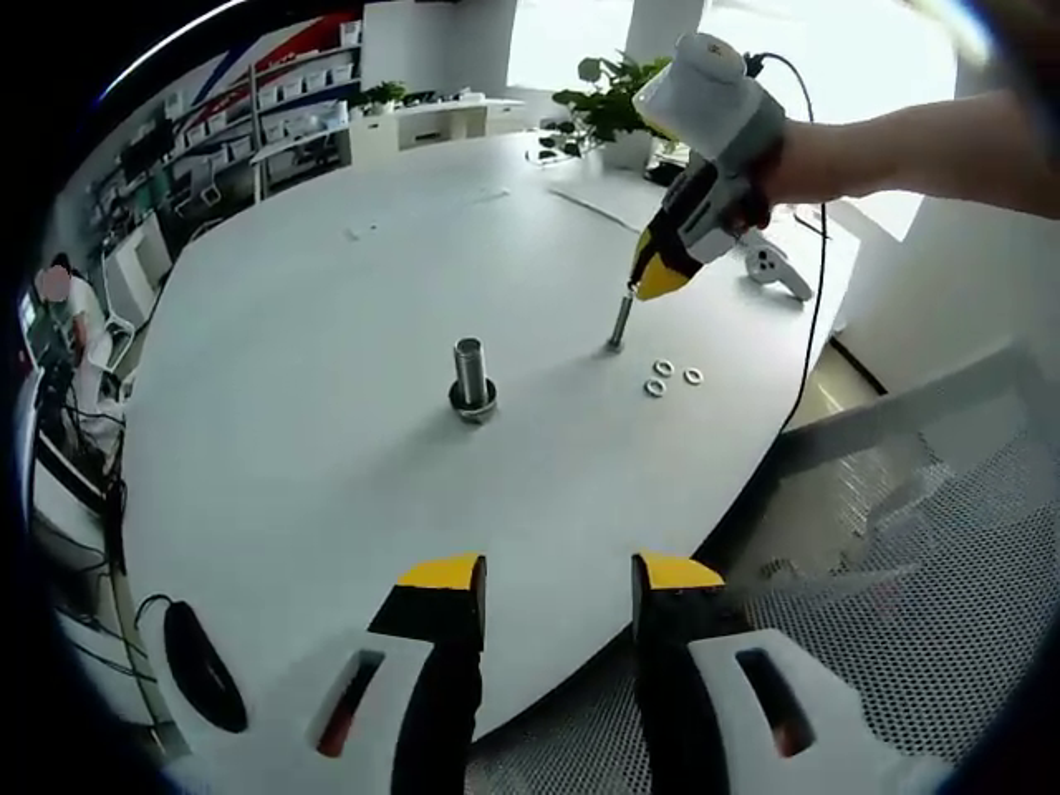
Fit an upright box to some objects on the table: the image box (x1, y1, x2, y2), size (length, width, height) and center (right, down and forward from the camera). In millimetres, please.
1. large metal bolt: [449, 338, 497, 424]; [35, 24, 67]; [-43, -8, 247] mm

